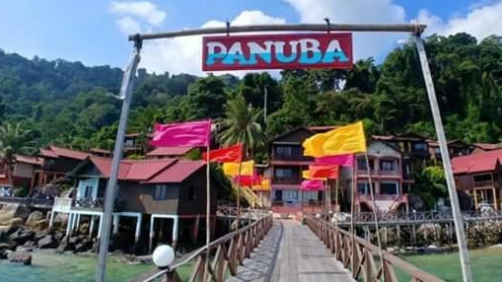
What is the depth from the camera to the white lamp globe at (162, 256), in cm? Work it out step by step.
Edges: (163, 244), (163, 268)
Real size parallel to the image plane ≈ 30.1 cm
Size in the image = 268 − 244 = 24 px
Focal length ≈ 390 px
Distance = focal length × real size / size in the image = 390 × 30.1 / 24 = 489.1 cm
